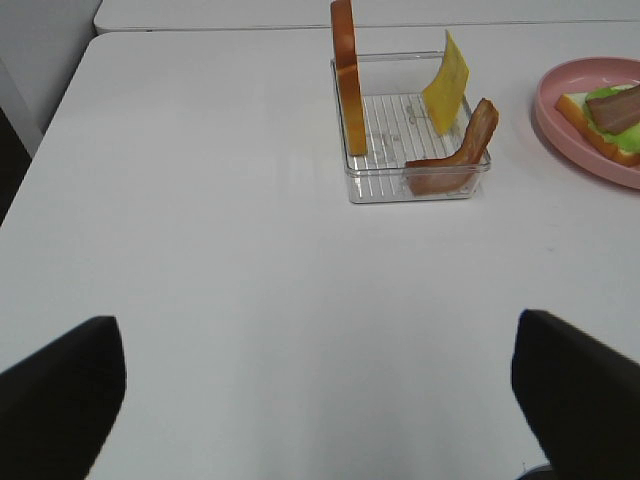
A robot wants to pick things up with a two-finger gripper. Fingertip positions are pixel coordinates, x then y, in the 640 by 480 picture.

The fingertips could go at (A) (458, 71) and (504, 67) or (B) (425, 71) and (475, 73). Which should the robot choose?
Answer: B

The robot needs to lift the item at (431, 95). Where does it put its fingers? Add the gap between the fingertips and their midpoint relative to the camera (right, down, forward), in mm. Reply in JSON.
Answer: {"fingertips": [[430, 78], [475, 82]], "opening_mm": 46, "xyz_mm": [144, -147, 530]}

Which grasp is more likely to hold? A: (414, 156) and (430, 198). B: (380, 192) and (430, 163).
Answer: A

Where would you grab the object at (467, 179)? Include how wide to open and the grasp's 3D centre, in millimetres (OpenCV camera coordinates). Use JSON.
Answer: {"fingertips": [[406, 156], [419, 198]], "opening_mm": 59, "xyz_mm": [94, -40, 487]}

